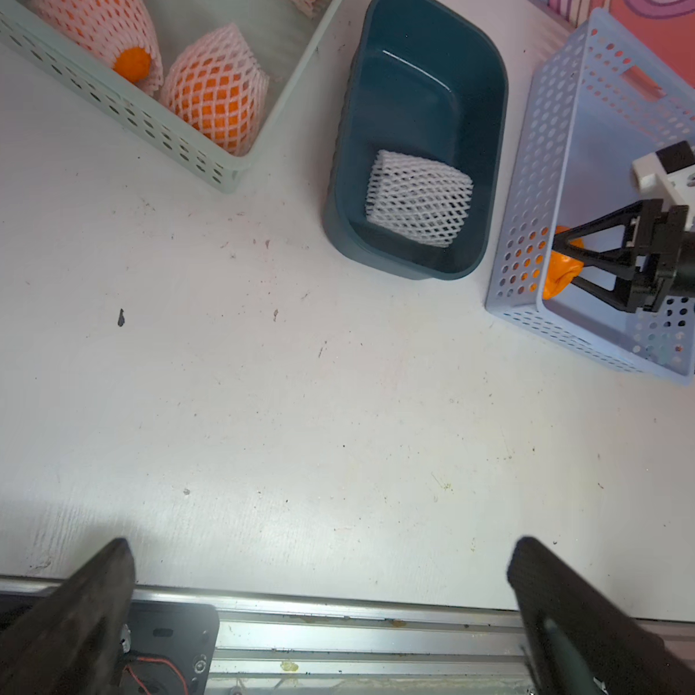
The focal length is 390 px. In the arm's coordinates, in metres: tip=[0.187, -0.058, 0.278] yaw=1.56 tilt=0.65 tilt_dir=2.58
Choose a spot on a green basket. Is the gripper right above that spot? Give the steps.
Green basket: pixel (282, 35)
Going straight down, the gripper lands at: (210, 425)
Gap right in the picture: about 0.060 m
Gap up in the picture: about 0.348 m
Picture right, in the arm's axes = (cos(yaw), sin(yaw)) = (cos(1.56), sin(1.56)) = (0.011, 1.000)
Picture up, in the arm's axes = (-sin(yaw), cos(yaw)) = (-1.000, 0.011)
Move = gap right * picture right + gap up * picture up = 0.060 * (0.011, 1.000) + 0.348 * (-1.000, 0.011) = (-0.347, 0.064) m
New position = tip + move = (0.187, -0.058) + (-0.347, 0.064) = (-0.160, 0.006) m
Distance to move = sqrt((-0.347)^2 + 0.064^2) = 0.353 m
Lined up (within 0.02 m)? 0.353 >= 0.02, so no
